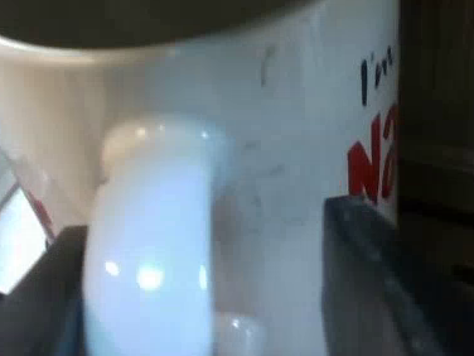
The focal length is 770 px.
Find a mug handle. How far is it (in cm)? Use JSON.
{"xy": [148, 325], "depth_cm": 9.6}
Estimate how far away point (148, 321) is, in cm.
9.7
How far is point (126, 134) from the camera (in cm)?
11.1
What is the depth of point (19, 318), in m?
0.092
